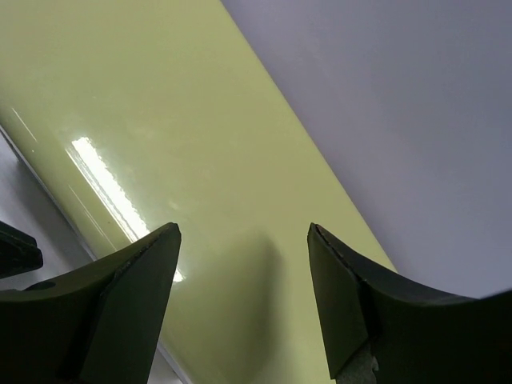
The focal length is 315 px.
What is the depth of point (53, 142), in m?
0.140
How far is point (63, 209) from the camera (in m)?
0.146
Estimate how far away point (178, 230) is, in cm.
15.2
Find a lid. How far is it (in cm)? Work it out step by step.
Location: (201, 160)
Endpoints: (89, 243), (290, 109)
Apparent size = sqrt((290 - 89)^2 + (243 - 109)^2) = 242 px
True size: about 13.7 cm
Depth = focal length * true size / apparent size = 315 * 13.7 / 242 = 17.8 cm
